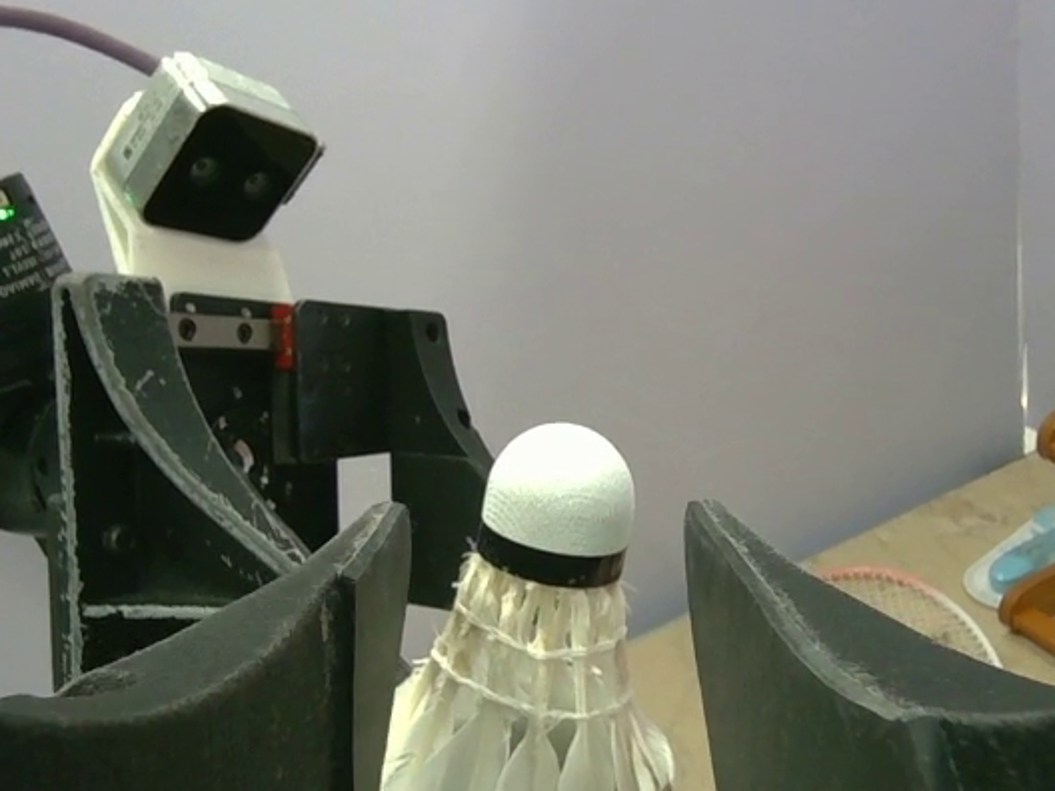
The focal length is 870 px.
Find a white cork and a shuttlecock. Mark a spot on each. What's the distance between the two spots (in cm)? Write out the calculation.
White cork: at (560, 482), depth ~ 14.3 cm
Shuttlecock: at (530, 764), depth ~ 14.3 cm
Gap in the image plane ~ 4.7 cm
Depth gap = 14.3 - 14.3 = 0.0 cm
Distance = sqrt(gap in the image plane**2 + depth gap**2) = sqrt(4.7**2 + 0.0**2) = 4.7 cm
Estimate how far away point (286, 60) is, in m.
0.583
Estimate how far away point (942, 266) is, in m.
0.805
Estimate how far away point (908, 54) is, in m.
0.720
